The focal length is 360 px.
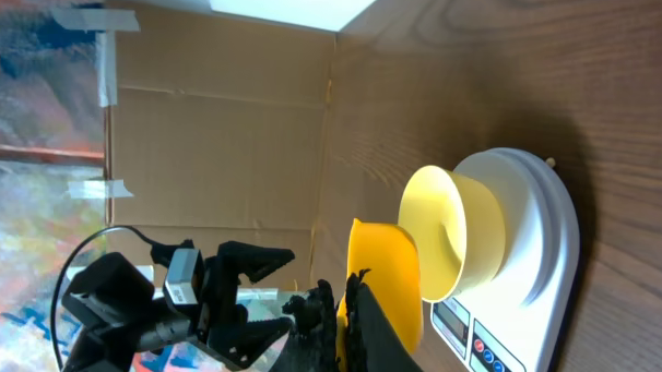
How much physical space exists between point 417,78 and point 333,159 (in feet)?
1.511

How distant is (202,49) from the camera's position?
37.62 inches

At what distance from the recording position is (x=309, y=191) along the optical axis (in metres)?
1.100

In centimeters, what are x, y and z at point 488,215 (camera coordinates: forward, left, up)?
(27.5, -12.2, -2.3)

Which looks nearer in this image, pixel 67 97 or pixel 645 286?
pixel 645 286

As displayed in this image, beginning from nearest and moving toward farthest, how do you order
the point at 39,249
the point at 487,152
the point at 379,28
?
1. the point at 487,152
2. the point at 379,28
3. the point at 39,249

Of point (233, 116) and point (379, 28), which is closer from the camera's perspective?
point (379, 28)

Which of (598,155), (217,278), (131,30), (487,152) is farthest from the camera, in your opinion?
(131,30)

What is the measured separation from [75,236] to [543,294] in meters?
1.138

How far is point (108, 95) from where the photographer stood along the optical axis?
0.933 metres

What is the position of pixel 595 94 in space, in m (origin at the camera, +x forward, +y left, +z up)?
(0.257, -0.193, 0.067)

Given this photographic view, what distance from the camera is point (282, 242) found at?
1.115 metres

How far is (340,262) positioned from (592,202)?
63.8 cm

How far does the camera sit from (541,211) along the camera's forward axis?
10.00 inches

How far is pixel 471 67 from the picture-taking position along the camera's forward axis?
401 mm

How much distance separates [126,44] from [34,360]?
96.1 cm

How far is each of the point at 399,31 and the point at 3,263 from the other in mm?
1178

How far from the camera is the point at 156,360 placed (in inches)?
43.55

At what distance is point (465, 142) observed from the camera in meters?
0.404

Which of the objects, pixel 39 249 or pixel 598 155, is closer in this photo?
pixel 598 155

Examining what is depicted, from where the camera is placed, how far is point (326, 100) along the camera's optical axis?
1054mm

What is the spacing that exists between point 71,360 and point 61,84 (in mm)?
810

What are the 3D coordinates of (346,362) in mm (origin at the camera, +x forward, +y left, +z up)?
(62, -3, -31)
